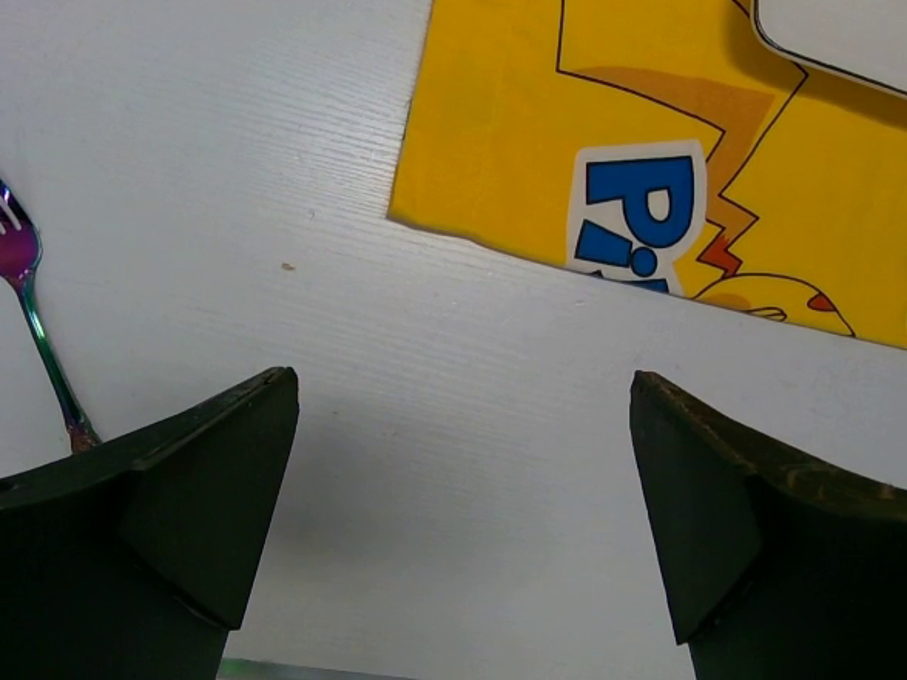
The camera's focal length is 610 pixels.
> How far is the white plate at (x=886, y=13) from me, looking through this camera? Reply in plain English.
It's 353 mm away.
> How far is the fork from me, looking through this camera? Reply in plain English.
It's 286 mm away.
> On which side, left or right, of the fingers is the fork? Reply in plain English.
Left, as far as I can tell.
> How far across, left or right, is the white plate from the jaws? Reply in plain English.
242 mm to the right, approximately.
